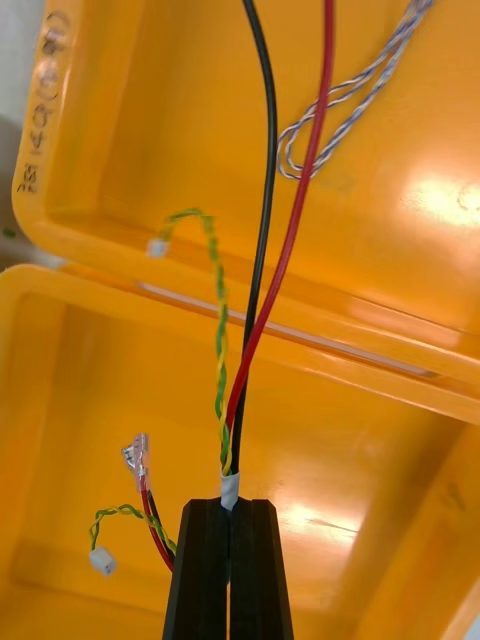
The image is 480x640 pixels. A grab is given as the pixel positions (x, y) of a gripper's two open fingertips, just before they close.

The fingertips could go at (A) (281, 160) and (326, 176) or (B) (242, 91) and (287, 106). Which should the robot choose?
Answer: A

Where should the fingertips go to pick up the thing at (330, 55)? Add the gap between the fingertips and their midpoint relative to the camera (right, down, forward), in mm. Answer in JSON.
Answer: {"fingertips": [[292, 113], [339, 131]], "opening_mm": 28, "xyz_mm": [47, -110, 219]}

